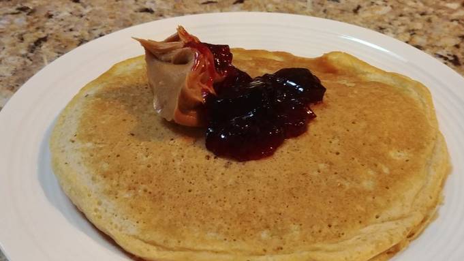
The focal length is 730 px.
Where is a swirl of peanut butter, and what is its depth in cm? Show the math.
Position in the image: (180, 76)
Opposite edges: (178, 27), (188, 125)
Apparent size = √((188 − 178)² + (125 − 27)²) = 99 px
Actual size ≈ 5.2 cm
Depth = focal length × actual size / apparent size = 730 × 5.2 / 99 = 38.3 cm
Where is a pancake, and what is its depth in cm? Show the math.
Position in the image: (268, 196)
Opposite edges: (56, 174), (445, 174)
Apparent size = 445 − 56 = 389 px
Actual size ≈ 19.5 cm
Depth = focal length × actual size / apparent size = 730 × 19.5 / 389 = 36.6 cm
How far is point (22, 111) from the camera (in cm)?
40.9
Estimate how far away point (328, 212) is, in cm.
35.3
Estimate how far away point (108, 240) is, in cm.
35.4
